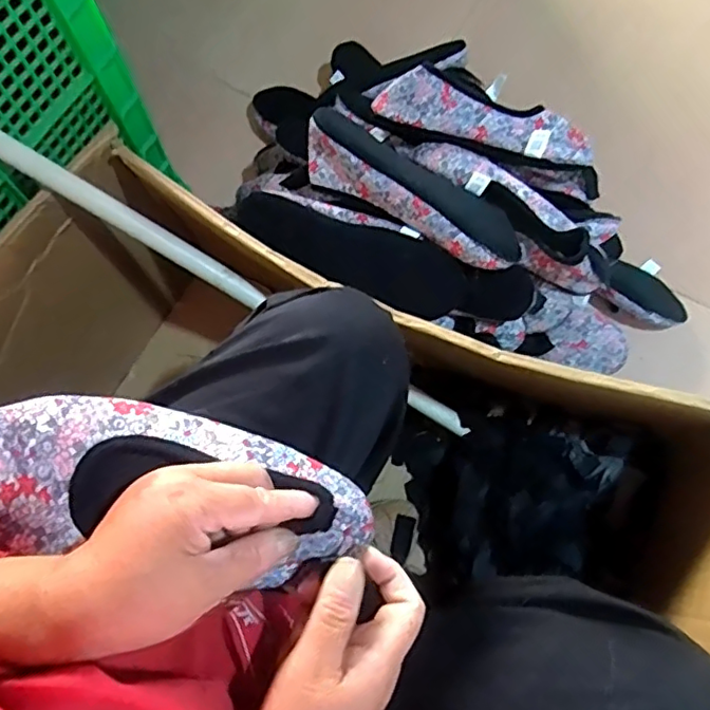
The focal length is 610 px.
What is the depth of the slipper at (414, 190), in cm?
65.1
